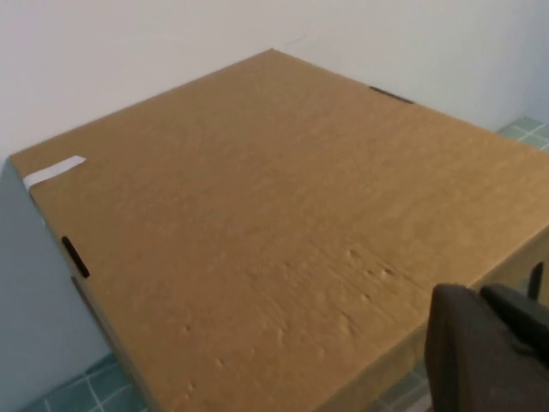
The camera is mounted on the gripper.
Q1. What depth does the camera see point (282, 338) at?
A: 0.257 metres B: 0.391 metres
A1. A: 0.257 metres

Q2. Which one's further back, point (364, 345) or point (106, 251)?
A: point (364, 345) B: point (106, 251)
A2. B: point (106, 251)

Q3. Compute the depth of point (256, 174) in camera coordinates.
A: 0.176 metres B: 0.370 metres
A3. B: 0.370 metres

